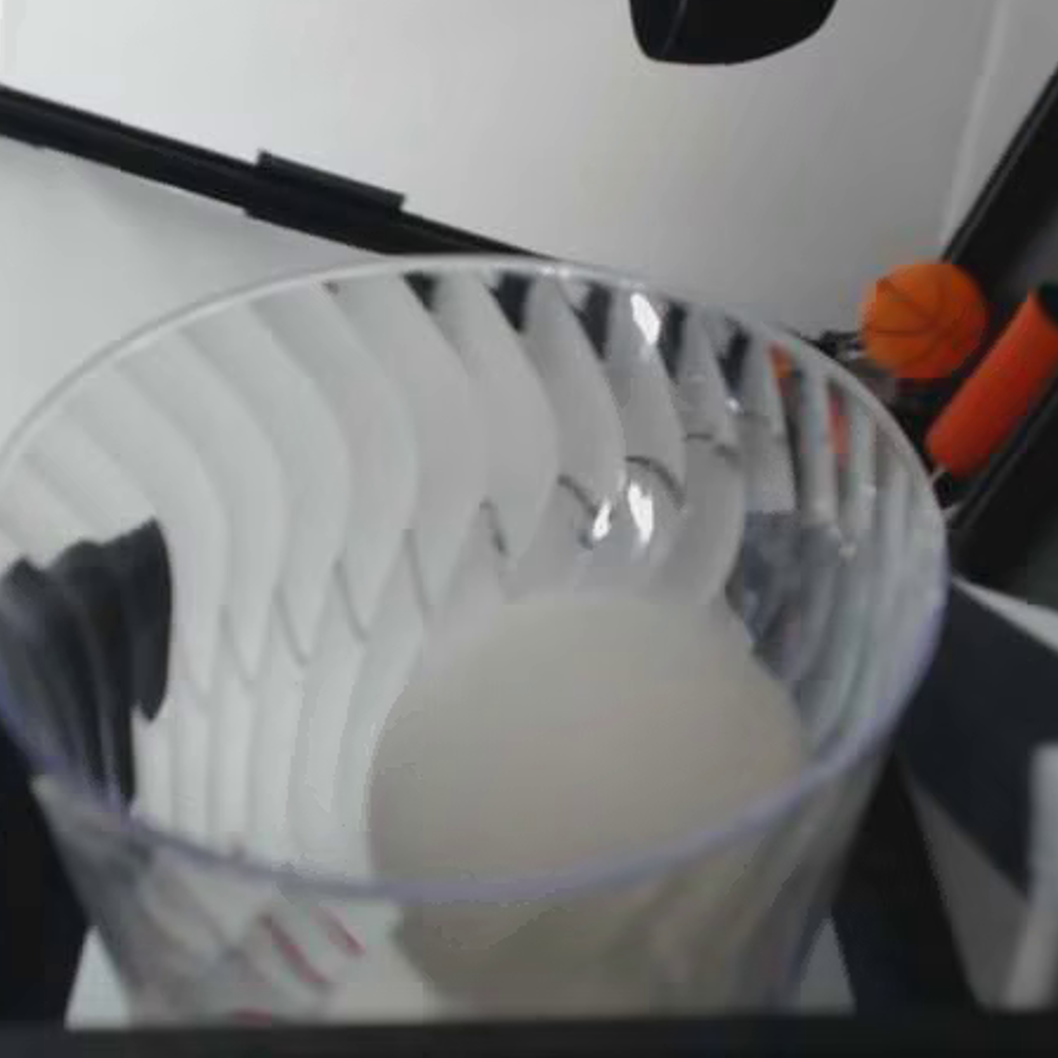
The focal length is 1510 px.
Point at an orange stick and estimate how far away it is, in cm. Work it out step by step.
Location: (1002, 376)
Edge pixels: (976, 371), (1029, 410)
Size in pixels = sqrt((1029 - 976)**2 + (410 - 371)**2) = 66 px
Actual size ~ 3.2 cm
Distance from the camera = focal length * actual size / size in pixels = 1510 * 3.2 / 66 = 73.2 cm
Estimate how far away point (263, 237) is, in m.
0.835
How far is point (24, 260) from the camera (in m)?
0.789
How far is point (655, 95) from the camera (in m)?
0.849
